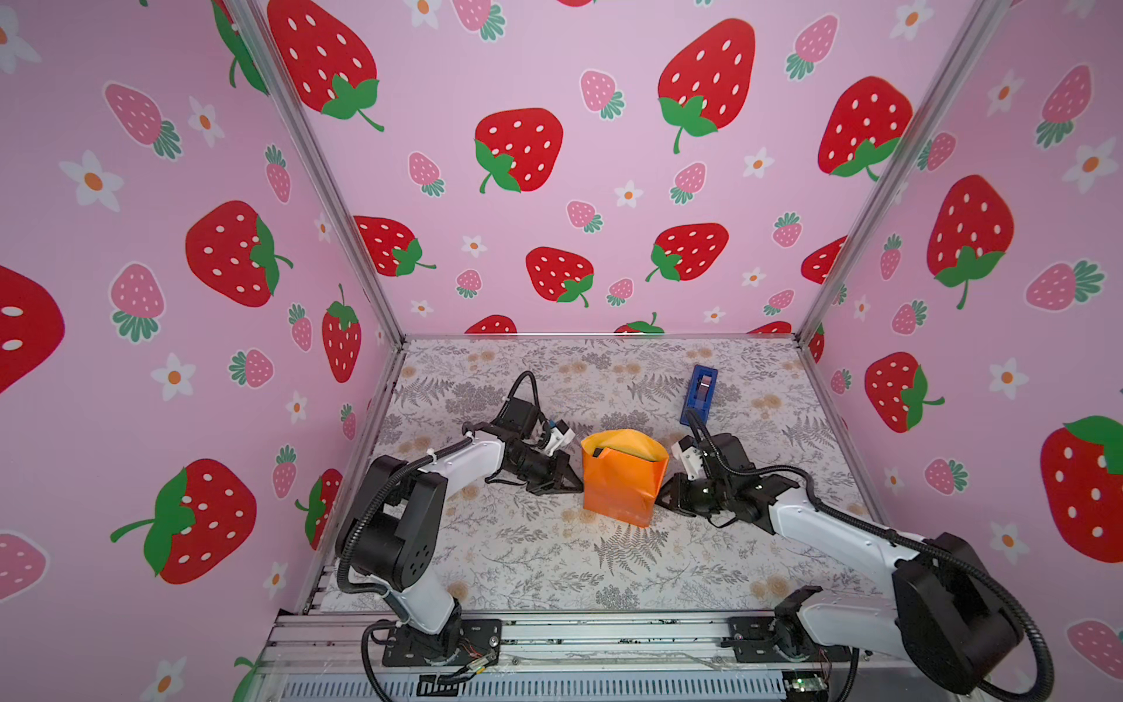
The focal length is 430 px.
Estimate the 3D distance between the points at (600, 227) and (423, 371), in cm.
60.2
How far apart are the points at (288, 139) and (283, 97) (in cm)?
7.5
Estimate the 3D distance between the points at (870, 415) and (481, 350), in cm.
99.1
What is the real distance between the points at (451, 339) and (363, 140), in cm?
53.0
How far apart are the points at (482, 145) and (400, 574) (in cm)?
80.3
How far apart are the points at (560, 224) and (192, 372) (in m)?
0.74
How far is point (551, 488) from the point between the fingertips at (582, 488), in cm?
8.8
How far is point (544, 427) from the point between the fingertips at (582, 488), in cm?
14.5
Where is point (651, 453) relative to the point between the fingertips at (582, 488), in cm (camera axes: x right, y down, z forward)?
13.4, -7.7, -3.7
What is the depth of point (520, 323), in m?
1.25
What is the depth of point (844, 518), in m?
0.53
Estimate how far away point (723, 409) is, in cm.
108.5
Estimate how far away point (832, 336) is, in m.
1.19
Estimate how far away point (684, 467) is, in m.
0.80
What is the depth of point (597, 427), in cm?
105.0
